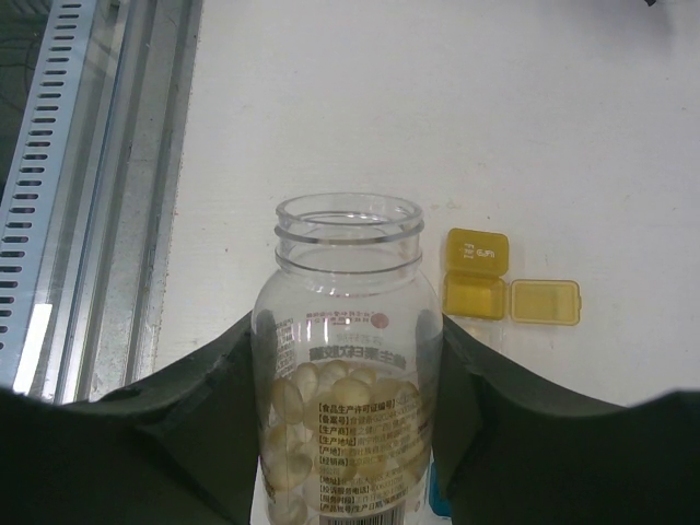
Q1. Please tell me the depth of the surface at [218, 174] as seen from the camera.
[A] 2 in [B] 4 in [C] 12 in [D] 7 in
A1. C

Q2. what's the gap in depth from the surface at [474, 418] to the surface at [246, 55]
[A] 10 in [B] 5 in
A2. A

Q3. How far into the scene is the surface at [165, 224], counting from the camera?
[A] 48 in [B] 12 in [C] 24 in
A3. B

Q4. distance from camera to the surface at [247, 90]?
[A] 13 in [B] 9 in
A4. A

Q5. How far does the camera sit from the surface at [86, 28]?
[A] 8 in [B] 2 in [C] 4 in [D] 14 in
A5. D

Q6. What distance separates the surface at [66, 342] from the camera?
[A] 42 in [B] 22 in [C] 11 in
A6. C

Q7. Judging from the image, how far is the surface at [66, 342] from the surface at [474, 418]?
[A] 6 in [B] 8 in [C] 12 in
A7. C

